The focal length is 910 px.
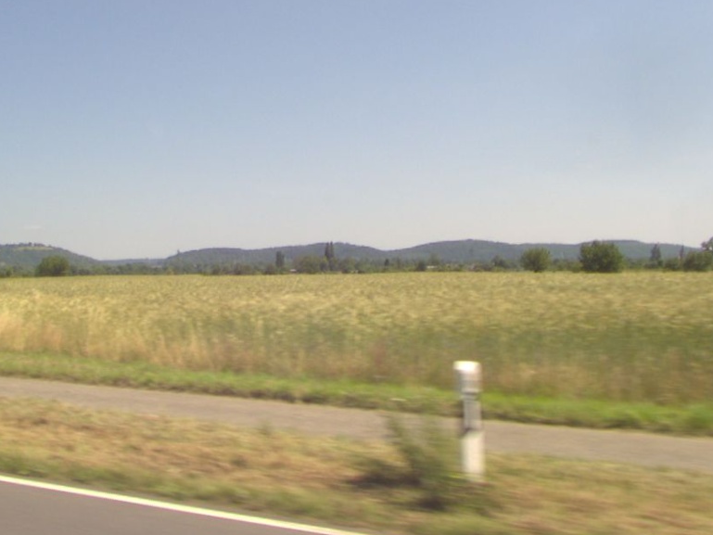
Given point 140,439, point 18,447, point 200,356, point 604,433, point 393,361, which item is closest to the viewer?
point 18,447

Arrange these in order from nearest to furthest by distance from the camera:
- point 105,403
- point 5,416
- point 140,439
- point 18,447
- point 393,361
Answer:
point 18,447 < point 140,439 < point 5,416 < point 105,403 < point 393,361

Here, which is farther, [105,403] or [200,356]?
[200,356]

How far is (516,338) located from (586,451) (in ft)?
15.7

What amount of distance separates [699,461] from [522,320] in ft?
18.1

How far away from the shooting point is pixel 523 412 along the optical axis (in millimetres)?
11656

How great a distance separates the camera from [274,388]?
529 inches

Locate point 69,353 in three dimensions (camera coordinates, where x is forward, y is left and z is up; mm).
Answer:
(18578, 6054, -1742)

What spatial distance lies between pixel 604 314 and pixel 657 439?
365 cm

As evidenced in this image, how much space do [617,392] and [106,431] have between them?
23.0ft

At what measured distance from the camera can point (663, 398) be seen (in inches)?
498

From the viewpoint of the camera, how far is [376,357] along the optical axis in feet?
48.7

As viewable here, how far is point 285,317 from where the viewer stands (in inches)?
668

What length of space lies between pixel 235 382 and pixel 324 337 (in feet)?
10.1

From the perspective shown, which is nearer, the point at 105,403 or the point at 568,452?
the point at 568,452

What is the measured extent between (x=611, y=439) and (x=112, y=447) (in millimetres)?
5488

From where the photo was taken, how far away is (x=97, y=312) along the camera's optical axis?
20326mm

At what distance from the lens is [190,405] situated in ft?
40.5

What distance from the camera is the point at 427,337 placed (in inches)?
587

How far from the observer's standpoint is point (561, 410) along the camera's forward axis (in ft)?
37.7

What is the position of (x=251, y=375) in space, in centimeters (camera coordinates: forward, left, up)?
(1512, 178, -173)

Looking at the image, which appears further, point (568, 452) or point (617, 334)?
point (617, 334)

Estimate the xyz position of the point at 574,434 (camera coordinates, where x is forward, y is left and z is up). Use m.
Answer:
(10.74, -2.45, -1.84)
